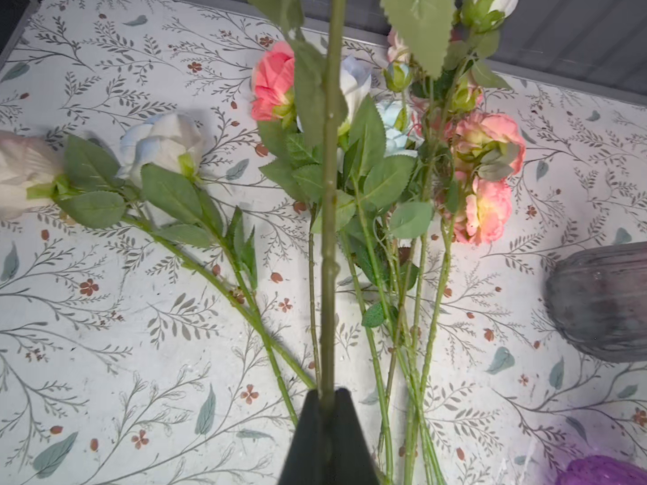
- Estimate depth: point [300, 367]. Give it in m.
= 0.275
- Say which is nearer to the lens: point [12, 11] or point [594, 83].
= point [12, 11]
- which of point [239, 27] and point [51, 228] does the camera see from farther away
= point [239, 27]
